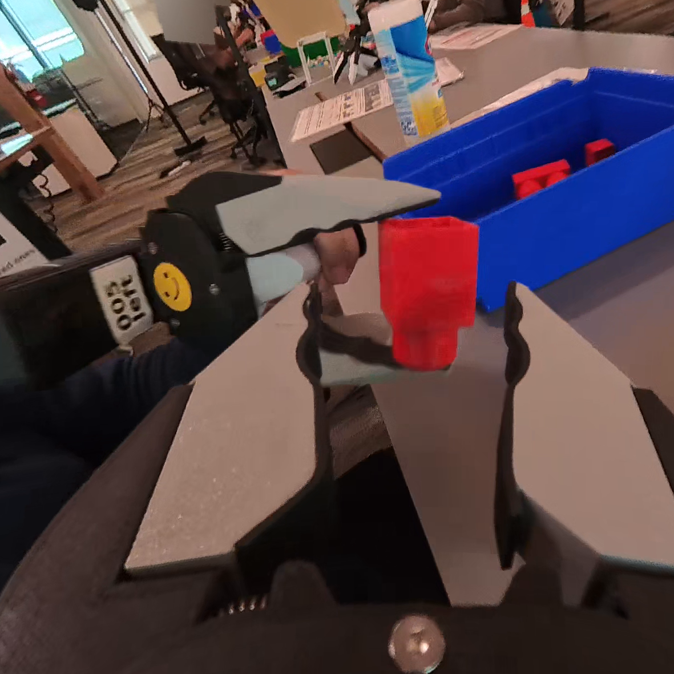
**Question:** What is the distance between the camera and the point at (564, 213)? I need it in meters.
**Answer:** 0.352 meters

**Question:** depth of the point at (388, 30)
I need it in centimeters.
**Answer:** 68.2 centimeters

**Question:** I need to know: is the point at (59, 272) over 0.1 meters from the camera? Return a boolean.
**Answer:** true

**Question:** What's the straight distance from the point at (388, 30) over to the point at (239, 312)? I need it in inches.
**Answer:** 25.4 inches

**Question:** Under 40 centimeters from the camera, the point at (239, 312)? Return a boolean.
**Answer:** true

